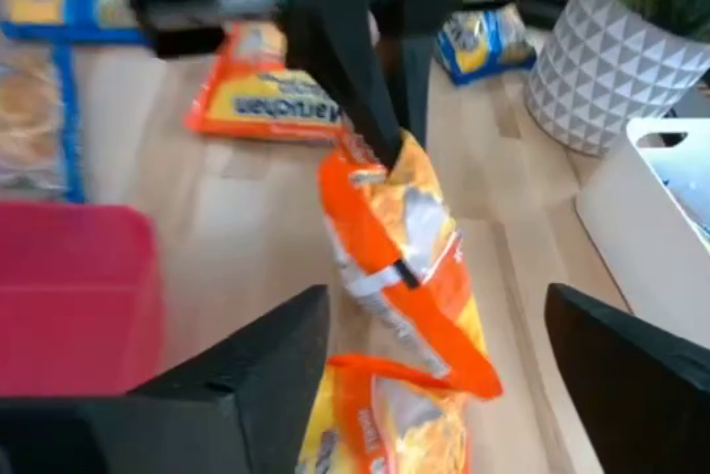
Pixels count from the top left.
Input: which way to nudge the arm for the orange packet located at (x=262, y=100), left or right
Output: Left
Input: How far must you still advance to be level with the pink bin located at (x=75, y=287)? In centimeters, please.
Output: About 10.4 cm
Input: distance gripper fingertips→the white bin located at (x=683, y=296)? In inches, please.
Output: About 9.6 in
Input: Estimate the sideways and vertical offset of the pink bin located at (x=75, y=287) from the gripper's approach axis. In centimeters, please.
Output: 18.7 cm to the left, then 5.0 cm down
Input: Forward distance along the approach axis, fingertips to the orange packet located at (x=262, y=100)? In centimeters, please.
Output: About 22.2 cm
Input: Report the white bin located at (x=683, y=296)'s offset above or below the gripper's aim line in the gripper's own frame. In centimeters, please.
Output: 8.2 cm down
